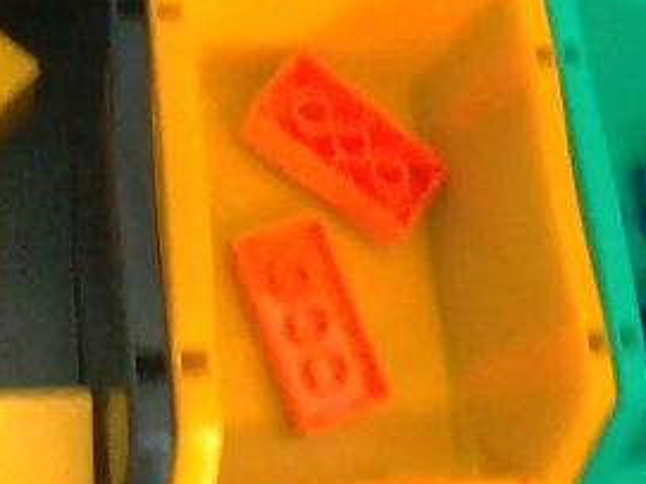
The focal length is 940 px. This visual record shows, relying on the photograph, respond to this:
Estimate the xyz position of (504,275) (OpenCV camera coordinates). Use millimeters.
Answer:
(57, 11, 290)

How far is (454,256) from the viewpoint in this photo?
12.55 inches

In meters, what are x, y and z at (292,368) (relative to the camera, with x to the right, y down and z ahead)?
(-0.009, 0.040, 0.294)

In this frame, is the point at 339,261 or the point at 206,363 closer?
the point at 206,363

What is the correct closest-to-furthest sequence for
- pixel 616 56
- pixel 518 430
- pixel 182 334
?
pixel 182 334 → pixel 518 430 → pixel 616 56

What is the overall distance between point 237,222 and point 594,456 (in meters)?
0.135

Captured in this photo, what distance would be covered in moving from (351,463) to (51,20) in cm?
16.3

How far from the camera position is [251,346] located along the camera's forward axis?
299 millimetres

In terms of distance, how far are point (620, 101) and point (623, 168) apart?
0.089 feet

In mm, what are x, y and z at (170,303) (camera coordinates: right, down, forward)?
(-34, 14, 218)

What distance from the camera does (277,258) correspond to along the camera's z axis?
30.3cm

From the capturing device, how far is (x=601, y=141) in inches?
10.88

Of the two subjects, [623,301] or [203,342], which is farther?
[623,301]

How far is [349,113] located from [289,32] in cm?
3.3

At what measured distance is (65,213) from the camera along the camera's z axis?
294 mm

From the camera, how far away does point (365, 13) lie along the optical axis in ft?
0.969

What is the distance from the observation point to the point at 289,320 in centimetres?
29.7

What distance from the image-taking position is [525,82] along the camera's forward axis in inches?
10.97

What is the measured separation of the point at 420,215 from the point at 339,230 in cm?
3.2

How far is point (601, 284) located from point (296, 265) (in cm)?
9.8

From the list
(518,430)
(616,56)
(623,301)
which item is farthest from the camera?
(616,56)

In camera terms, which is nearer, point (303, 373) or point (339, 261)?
point (303, 373)

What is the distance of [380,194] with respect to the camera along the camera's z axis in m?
0.310
